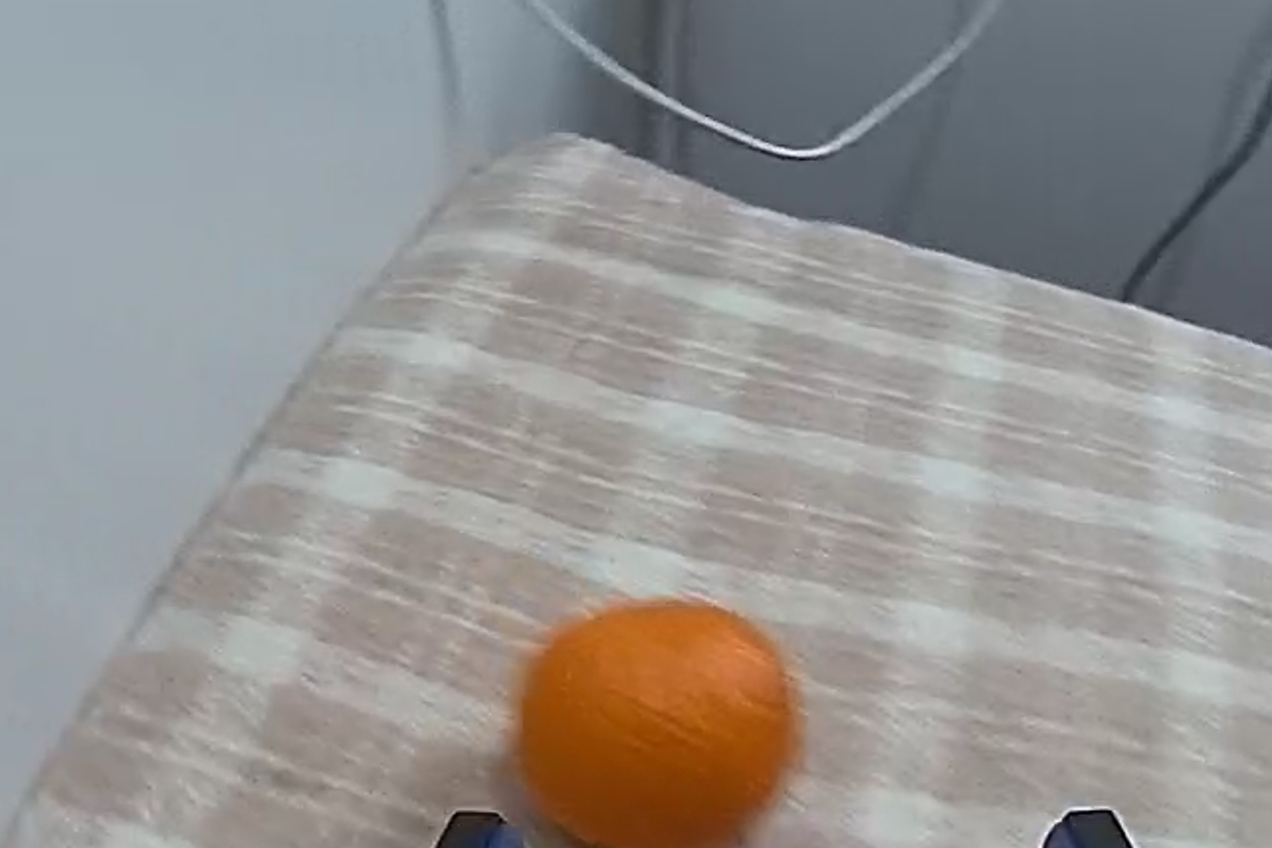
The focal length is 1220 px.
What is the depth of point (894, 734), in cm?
18.7
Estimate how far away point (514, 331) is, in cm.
23.8
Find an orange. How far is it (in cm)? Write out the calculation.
Location: (660, 716)
Endpoints: (518, 733), (795, 733)
Apparent size = 795 - 518 = 277 px
Real size ≈ 3.5 cm
Depth = focal length * real size / apparent size = 1220 * 3.5 / 277 = 15.4 cm
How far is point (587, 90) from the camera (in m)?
0.381
